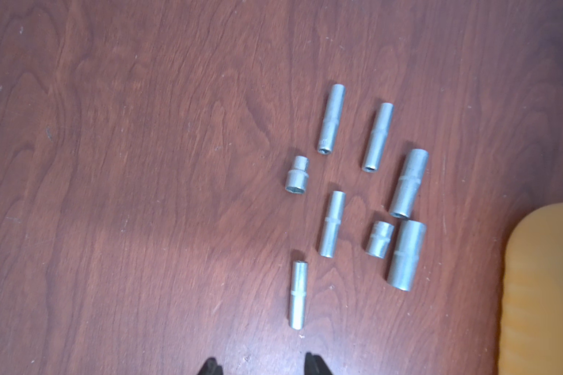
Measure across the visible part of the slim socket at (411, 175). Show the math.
True size ≈ 5.1 cm
Edge pixels: (398, 217), (420, 149)
Size in the image = sqrt((420 - 398)^2 + (217 - 149)^2) = 71 px
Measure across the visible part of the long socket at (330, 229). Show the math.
True size ≈ 4.7 cm
Edge pixels: (324, 256), (339, 191)
Size in the image = sqrt((339 - 324)^2 + (256 - 191)^2) = 67 px
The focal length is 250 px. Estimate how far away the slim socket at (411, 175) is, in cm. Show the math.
Depth = focal length * true size / size in the image = 250 * 5.1 / 71 = 18.0 cm
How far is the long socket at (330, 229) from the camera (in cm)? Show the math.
Depth = focal length * true size / size in the image = 250 * 4.7 / 67 = 17.5 cm
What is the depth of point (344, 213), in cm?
19.3
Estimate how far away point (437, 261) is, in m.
0.20
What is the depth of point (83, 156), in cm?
18.1
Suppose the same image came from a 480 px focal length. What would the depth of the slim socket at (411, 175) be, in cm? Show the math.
Depth = focal length * true size / size in the image = 480 * 5.1 / 71 = 34.5 cm
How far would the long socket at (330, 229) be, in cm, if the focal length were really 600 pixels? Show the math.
Depth = focal length * true size / size in the image = 600 * 4.7 / 67 = 42.1 cm
